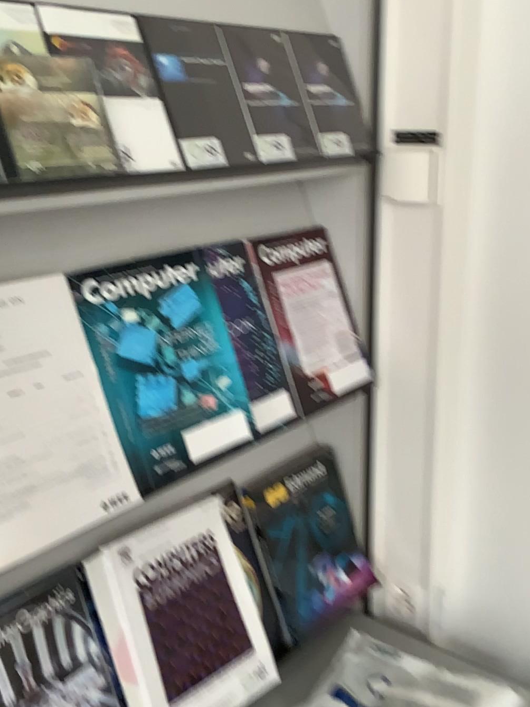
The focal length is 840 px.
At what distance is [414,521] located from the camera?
4.83 ft

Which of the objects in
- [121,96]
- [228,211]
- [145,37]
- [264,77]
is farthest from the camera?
[228,211]

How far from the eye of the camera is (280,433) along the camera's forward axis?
1.20 m

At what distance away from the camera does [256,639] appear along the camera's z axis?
1218 mm

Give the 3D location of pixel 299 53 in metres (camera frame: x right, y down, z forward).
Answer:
(0.05, -0.42, 1.16)

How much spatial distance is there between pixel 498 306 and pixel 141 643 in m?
0.72

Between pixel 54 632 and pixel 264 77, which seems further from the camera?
pixel 264 77

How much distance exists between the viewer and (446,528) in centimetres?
139

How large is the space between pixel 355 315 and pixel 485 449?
310mm

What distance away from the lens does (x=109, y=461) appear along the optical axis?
956 mm

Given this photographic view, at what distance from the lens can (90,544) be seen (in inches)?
42.4

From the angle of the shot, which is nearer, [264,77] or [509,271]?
[264,77]

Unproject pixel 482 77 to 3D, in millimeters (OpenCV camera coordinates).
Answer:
(323, -411, 1223)

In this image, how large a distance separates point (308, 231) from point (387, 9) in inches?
15.0

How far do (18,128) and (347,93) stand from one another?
596 millimetres

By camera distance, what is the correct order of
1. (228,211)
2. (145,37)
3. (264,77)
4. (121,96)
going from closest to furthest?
(121,96) → (145,37) → (264,77) → (228,211)

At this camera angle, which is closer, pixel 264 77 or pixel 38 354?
pixel 38 354

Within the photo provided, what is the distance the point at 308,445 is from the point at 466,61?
2.17ft

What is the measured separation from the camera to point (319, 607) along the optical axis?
4.43ft

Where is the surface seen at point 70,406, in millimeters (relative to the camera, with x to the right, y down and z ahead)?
(-213, 57, 936)

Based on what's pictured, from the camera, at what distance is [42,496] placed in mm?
889

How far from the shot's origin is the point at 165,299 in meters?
1.07

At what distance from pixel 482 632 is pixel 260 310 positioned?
71 cm
